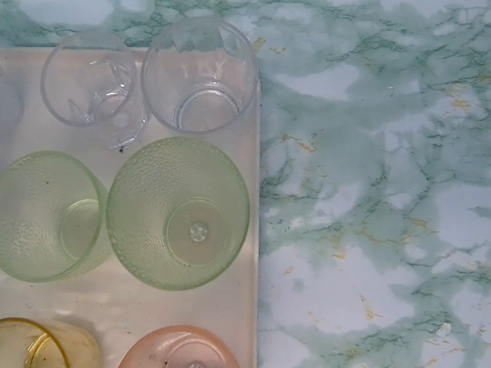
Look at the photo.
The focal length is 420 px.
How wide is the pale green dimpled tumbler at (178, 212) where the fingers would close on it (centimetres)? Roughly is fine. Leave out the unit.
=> 8
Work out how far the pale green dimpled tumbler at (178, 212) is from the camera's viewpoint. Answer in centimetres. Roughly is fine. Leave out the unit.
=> 22
